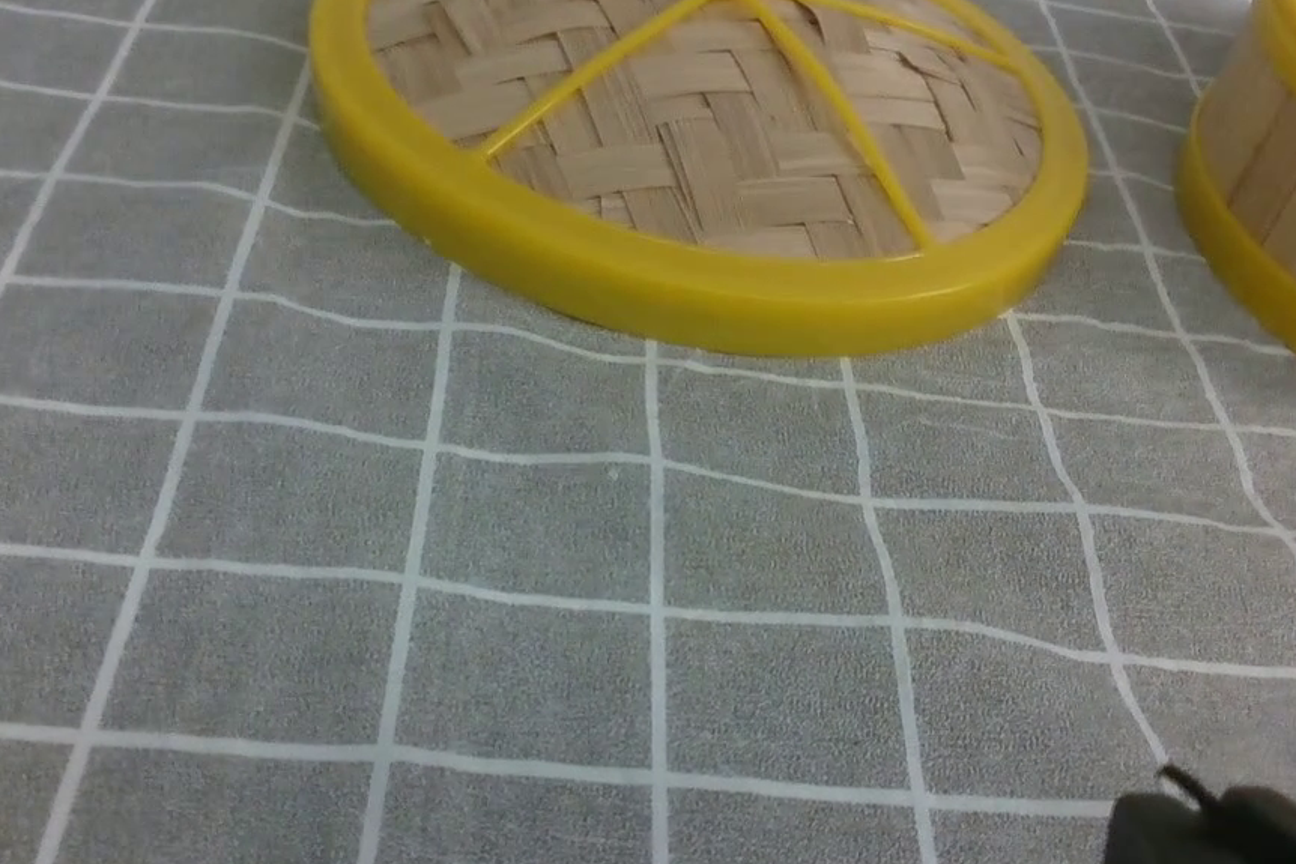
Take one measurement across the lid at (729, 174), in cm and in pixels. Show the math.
True size ≈ 20.7 cm
Opposite edges: (349, 174), (1087, 174)
Size in the image = 1087 − 349 = 738 px
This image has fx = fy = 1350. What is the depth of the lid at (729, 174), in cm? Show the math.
Depth = focal length × true size / size in the image = 1350 × 20.7 / 738 = 37.9 cm
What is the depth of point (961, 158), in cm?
37.1
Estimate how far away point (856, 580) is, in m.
0.28
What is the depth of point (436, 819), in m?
0.23
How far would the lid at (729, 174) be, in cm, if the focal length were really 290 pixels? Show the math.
Depth = focal length × true size / size in the image = 290 × 20.7 / 738 = 8.1 cm
